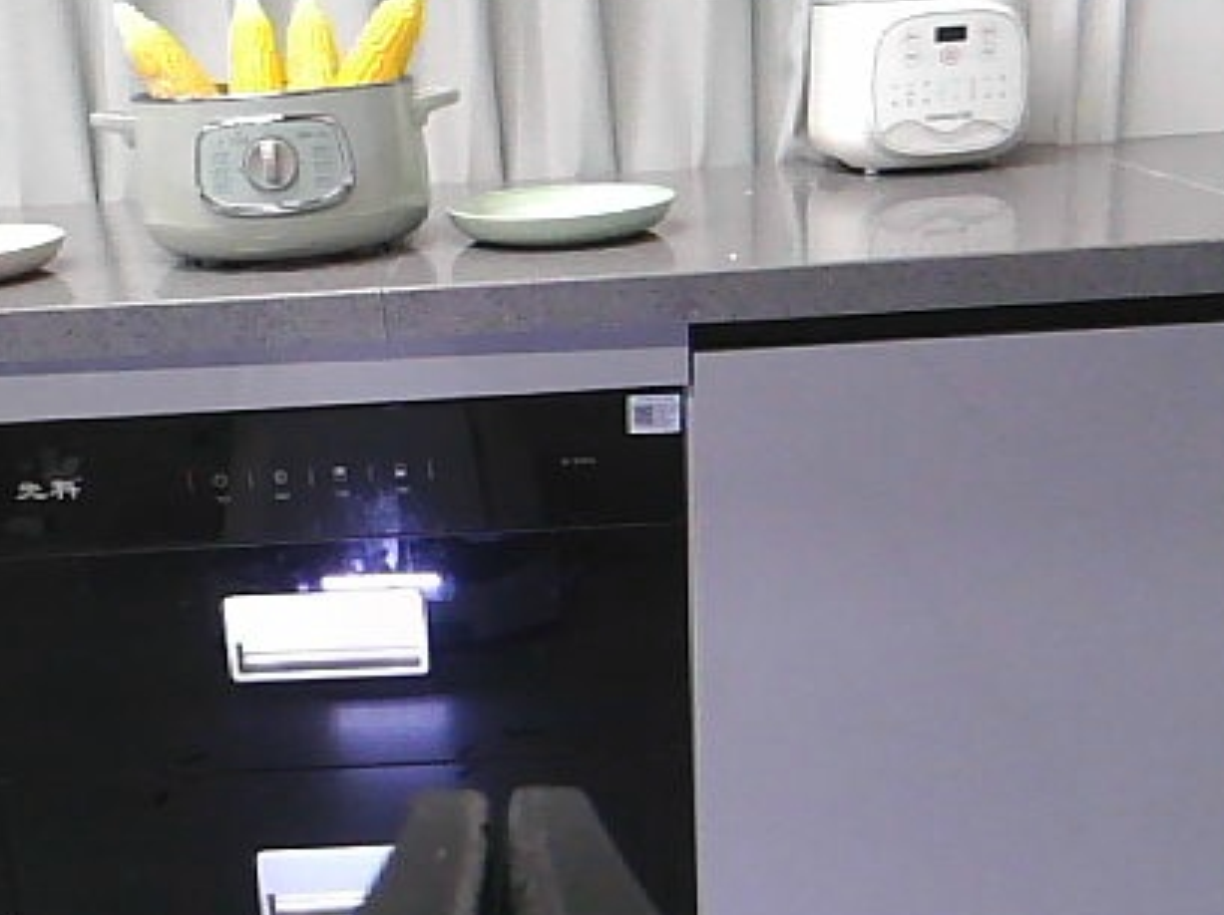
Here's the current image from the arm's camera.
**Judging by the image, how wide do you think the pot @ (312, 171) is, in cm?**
13.2 cm.

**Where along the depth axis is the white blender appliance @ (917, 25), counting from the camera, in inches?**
55.4 in.

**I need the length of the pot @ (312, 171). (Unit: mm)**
256 mm.

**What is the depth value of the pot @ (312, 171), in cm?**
123.1 cm.

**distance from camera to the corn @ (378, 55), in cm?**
132.9 cm.

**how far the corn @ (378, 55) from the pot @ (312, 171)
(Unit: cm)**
16.7 cm.

